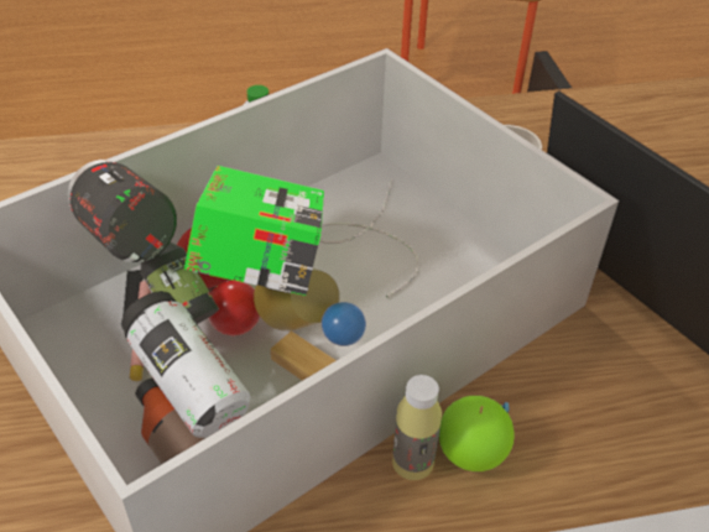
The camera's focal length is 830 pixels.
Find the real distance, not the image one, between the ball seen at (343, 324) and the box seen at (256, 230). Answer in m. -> 0.137
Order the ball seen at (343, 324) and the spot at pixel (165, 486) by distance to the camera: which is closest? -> spot at pixel (165, 486)
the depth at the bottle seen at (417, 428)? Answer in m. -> 0.794
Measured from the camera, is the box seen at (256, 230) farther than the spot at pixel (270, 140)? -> Nope
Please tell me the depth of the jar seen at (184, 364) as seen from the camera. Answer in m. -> 0.787
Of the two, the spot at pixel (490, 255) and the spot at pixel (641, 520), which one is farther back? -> spot at pixel (490, 255)
